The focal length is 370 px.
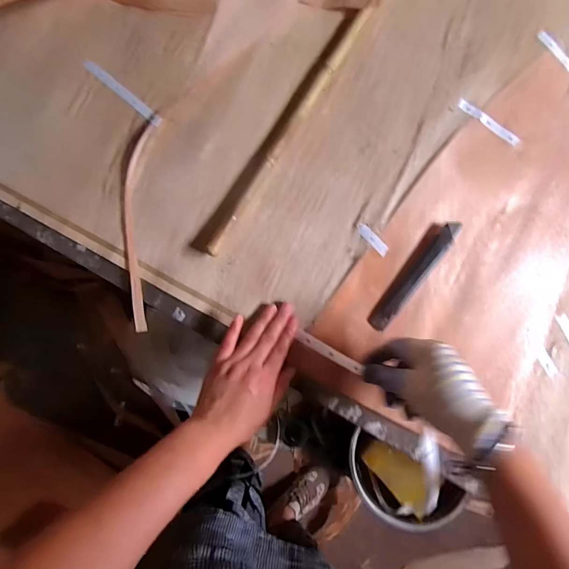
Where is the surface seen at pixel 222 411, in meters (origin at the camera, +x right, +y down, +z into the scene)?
(-0.065, 0.133, 0.389)

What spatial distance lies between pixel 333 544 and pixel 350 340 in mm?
997

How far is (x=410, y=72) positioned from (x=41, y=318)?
4.881ft

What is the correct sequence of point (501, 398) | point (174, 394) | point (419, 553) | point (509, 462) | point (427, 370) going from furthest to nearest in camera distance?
point (419, 553) > point (174, 394) > point (501, 398) > point (427, 370) > point (509, 462)

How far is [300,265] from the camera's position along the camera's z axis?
0.456 meters

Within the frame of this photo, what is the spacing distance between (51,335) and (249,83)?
53.97 inches

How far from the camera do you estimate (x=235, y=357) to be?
41.6 cm

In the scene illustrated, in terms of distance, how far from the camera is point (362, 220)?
18.07 inches

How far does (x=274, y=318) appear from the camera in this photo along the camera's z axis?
1.444 ft

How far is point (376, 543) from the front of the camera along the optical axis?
1.134 meters

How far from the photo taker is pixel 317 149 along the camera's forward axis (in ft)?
1.552

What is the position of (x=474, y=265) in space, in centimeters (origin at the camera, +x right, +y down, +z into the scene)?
(23.0, -2.3, 44.8)

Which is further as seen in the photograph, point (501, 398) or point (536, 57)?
point (536, 57)

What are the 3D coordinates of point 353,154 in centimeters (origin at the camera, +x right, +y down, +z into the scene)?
(8.9, -16.6, 47.4)

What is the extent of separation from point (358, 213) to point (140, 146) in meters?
0.291

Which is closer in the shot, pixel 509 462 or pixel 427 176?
pixel 509 462

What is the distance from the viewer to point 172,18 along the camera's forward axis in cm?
50.6

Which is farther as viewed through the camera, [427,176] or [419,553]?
[419,553]

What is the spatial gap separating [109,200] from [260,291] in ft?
0.744

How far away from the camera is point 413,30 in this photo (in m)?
0.499

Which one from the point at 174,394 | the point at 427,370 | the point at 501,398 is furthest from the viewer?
the point at 174,394

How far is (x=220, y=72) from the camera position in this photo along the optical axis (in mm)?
501
